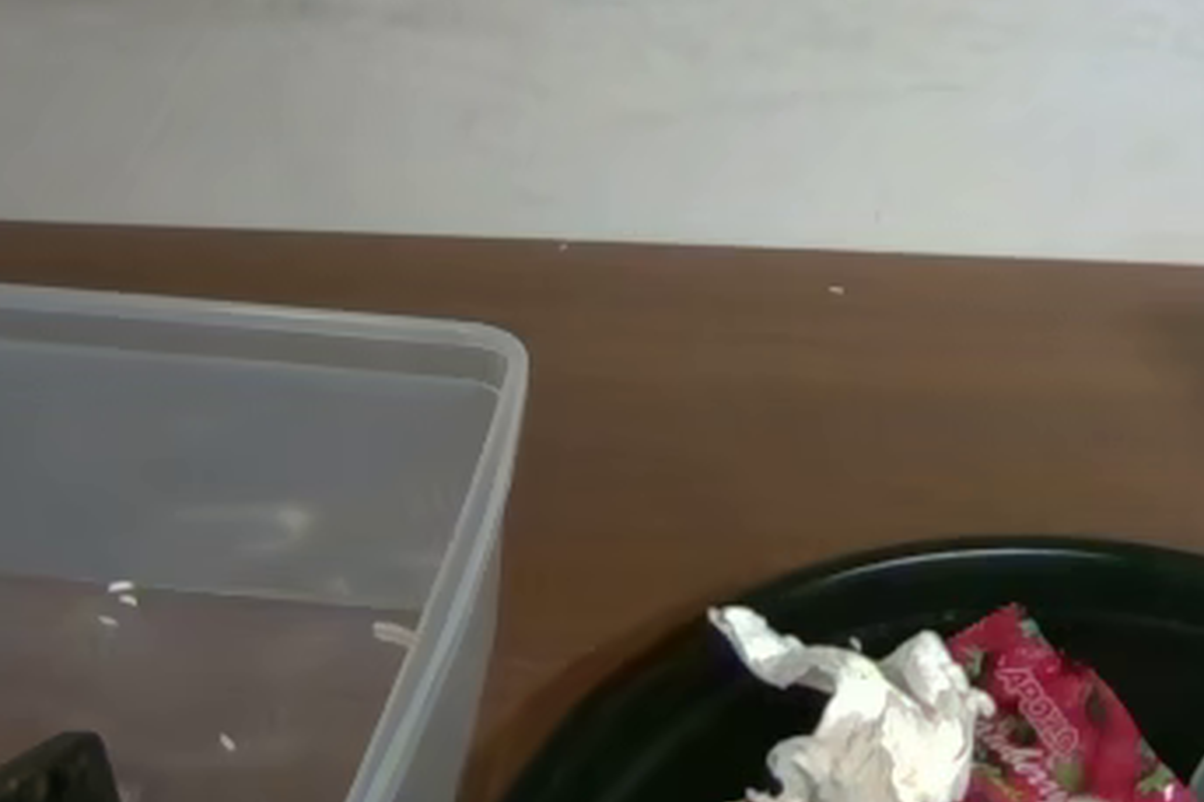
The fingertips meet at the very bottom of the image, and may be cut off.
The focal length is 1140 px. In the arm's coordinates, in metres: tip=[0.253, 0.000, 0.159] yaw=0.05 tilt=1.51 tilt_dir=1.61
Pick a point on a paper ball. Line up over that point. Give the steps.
Paper ball: at (862, 772)
Spot straight below the gripper: below the image
Error right in the image ≈ 0.057 m
Error up in the image ≈ 0.134 m
Image right, in the arm's axes = (cos(yaw), sin(yaw)) = (cos(0.05), sin(0.05)) = (0.999, 0.050)
Image up, in the arm's axes = (-sin(yaw), cos(yaw)) = (-0.050, 0.999)
Move = error right × image right + error up × image up = 0.057 × (0.999, 0.050) + 0.134 × (-0.050, 0.999) = (0.050, 0.137) m
Target = tip + move = (0.253, 0.000) + (0.050, 0.137) = (0.303, 0.137) m
Length of the move = √(0.050² + 0.137²) = 0.146 m
Lined up before the move (within 0.02 m)? 0.146 ≥ 0.02, so no
